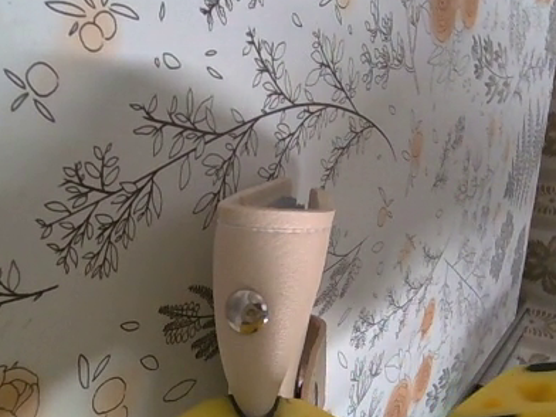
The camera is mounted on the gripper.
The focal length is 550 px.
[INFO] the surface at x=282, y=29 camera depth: 15 centimetres
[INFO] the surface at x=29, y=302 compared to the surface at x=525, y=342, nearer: the surface at x=29, y=302
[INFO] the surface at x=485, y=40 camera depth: 31 centimetres
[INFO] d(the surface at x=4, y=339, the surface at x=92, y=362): 2 centimetres
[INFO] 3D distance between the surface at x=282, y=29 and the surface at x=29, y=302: 9 centimetres
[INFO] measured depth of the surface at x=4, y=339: 9 centimetres
